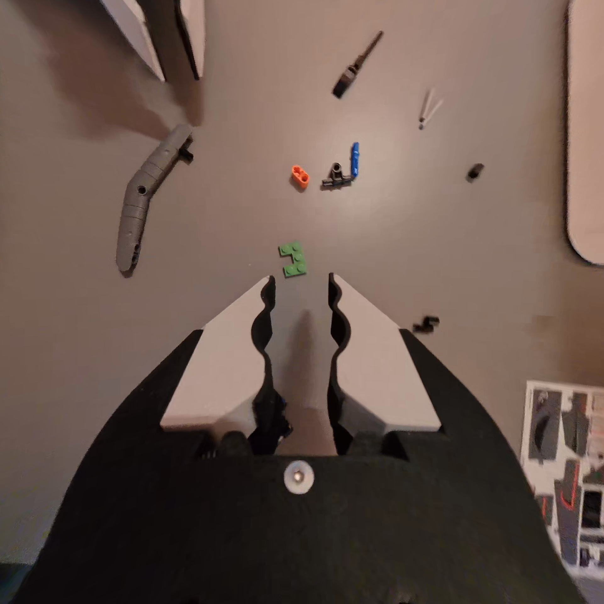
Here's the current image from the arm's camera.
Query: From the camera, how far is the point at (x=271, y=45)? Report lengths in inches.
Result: 7.5
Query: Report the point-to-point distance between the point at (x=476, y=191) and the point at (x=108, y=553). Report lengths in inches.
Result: 10.4
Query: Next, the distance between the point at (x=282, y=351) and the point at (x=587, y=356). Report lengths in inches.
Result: 9.6
